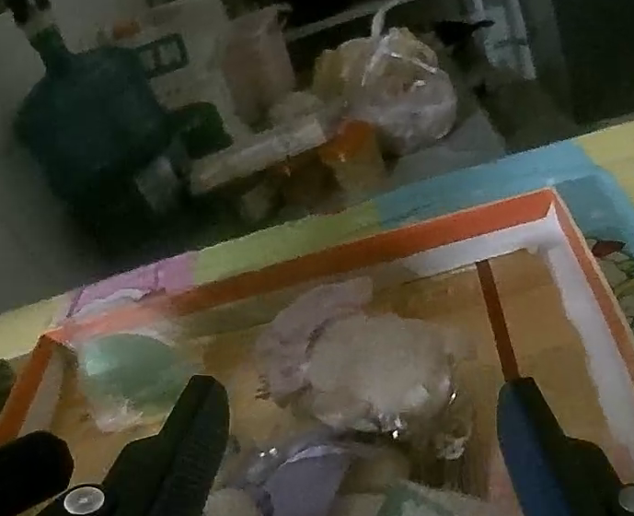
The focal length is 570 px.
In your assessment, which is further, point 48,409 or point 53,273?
point 53,273

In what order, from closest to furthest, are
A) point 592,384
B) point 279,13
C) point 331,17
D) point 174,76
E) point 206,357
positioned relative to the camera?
point 592,384 → point 206,357 → point 174,76 → point 279,13 → point 331,17

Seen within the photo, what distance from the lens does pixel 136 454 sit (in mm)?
91

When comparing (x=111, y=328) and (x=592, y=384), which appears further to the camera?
(x=111, y=328)

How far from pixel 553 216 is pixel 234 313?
0.165m

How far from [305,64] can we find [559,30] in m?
0.833

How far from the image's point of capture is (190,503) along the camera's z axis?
93 mm

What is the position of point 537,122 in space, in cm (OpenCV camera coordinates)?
(75.2, -46.5, 180.0)

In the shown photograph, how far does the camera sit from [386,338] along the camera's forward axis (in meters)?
0.197

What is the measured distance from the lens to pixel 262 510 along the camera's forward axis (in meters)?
0.166

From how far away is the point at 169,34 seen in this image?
3.808ft

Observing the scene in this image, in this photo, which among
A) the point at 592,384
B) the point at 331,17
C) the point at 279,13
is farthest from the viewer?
the point at 331,17

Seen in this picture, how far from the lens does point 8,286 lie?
32.44 inches

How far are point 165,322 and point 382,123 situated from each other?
2.336 feet

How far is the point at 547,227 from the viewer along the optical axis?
0.801 ft

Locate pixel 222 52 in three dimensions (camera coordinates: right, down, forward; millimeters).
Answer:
(-224, -467, 1232)

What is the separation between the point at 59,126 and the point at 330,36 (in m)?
1.146

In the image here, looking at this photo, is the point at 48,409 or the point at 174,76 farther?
the point at 174,76

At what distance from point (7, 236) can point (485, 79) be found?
1.686 meters

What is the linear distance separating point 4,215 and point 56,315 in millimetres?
570

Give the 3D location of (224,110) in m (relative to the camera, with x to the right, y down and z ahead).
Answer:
(-0.215, -0.337, 1.263)

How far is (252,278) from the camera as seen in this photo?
28.2 centimetres

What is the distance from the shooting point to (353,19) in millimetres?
1762
